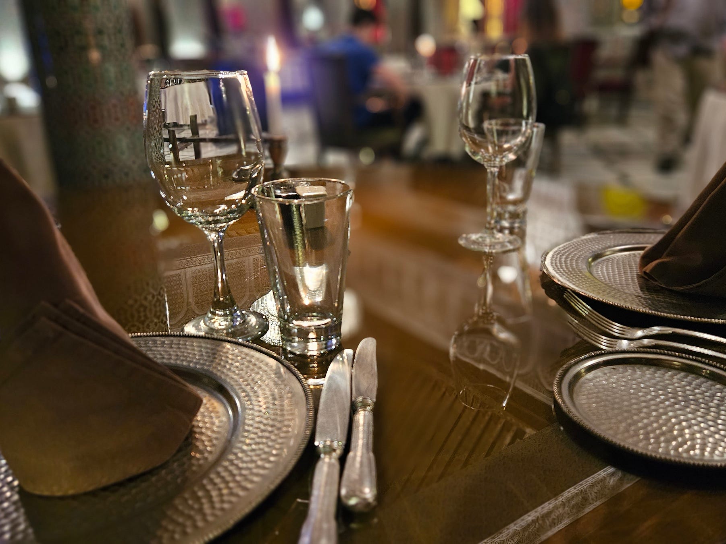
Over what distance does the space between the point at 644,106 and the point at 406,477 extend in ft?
30.9

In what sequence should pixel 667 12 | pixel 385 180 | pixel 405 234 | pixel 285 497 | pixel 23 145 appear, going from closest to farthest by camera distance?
1. pixel 285 497
2. pixel 405 234
3. pixel 385 180
4. pixel 23 145
5. pixel 667 12

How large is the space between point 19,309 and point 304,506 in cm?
22

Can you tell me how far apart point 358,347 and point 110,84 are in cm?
131

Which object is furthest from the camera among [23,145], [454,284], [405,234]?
[23,145]

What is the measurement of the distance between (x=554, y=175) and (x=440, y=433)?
4403 mm

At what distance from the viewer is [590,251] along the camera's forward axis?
2.60ft

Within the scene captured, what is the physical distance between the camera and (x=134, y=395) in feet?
1.33

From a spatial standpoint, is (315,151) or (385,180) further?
(315,151)

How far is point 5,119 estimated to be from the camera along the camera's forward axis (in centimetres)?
257

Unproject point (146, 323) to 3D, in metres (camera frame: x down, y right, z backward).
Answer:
(0.06, -0.24, -0.68)

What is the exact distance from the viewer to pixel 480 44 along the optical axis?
587 centimetres

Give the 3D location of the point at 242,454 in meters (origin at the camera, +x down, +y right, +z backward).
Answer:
(0.12, -0.08, -0.42)

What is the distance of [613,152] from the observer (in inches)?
219

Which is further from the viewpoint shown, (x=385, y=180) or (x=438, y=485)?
(x=385, y=180)

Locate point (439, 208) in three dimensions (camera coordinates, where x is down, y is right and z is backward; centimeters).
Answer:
(-12, 15, -118)

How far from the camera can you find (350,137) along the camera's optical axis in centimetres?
393

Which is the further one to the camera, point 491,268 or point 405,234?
point 405,234

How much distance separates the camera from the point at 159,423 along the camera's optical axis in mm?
417

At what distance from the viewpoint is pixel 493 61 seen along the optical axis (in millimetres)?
900

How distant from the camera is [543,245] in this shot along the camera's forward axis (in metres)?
0.96

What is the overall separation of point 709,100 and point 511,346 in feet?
9.19

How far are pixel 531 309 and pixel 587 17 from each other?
32.0 feet
